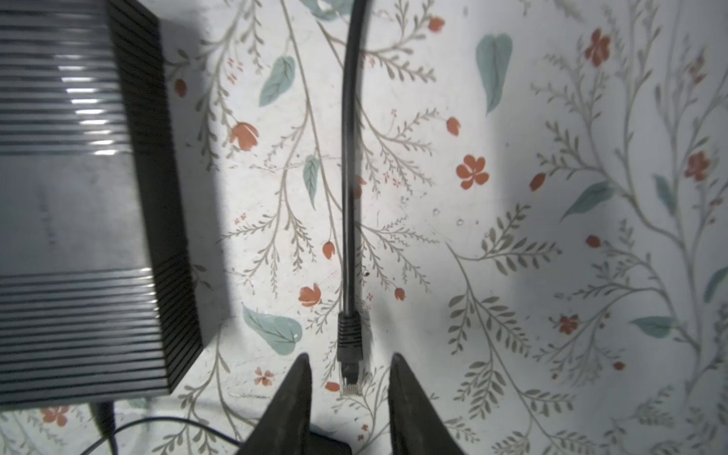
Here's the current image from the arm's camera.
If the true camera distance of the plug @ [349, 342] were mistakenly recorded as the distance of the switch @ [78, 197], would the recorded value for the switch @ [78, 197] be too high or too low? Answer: too high
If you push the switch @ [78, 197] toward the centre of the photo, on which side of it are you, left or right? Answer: left
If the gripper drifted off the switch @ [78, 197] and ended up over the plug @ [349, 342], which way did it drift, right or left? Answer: right
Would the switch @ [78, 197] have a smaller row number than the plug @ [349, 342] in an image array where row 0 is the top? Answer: yes
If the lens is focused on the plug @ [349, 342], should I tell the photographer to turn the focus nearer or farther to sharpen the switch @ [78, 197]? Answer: nearer
